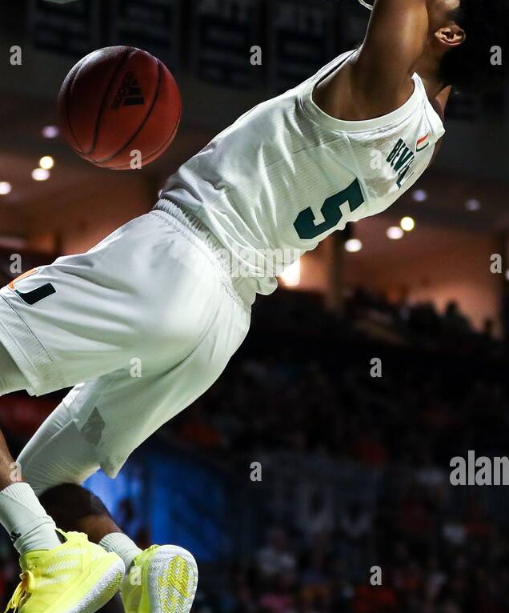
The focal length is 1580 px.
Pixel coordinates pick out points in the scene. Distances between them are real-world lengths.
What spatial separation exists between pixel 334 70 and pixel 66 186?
58.7 ft

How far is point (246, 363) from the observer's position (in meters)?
16.9

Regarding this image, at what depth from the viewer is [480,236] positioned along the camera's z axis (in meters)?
23.4

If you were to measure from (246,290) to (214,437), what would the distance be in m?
11.4

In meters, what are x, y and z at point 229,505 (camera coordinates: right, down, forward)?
(-0.23, 1.81, 14.33)

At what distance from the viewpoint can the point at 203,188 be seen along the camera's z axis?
13.4 ft

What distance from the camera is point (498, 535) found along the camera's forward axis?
16.0 m

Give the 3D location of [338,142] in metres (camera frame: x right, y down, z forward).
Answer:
(0.21, -0.42, 4.00)

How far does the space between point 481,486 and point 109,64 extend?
42.0ft

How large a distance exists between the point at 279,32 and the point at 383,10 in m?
14.0

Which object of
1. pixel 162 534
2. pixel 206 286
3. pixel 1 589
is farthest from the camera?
pixel 162 534

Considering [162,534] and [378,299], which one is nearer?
[162,534]

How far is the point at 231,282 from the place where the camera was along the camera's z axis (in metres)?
4.12

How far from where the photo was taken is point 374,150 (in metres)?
4.01

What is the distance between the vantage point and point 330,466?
50.4ft

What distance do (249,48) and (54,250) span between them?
564 centimetres

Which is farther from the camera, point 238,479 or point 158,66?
point 238,479

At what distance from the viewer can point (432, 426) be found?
17.4 meters

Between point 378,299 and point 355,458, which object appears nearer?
point 355,458

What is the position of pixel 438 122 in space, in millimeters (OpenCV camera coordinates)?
(493, -495, 4228)

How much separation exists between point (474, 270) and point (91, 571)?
20.4m

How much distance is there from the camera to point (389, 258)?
24.3m

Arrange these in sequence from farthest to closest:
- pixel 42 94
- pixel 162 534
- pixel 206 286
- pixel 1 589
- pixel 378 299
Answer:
pixel 378 299 > pixel 42 94 > pixel 162 534 > pixel 1 589 > pixel 206 286
